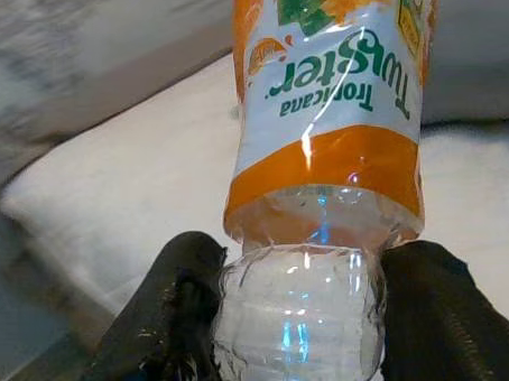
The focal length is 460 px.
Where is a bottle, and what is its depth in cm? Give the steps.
Pixel: (332, 40)
Edges: (224, 215), (422, 223)
Size in the image = √((422 − 224)² + (223 − 215)²) = 198 px
Actual size ≈ 4.1 cm
Depth = focal length × actual size ÷ size in the image = 460 × 4.1 ÷ 198 = 9.5 cm
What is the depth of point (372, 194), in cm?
8.4
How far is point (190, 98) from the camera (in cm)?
87.2
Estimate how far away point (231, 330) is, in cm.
8.2
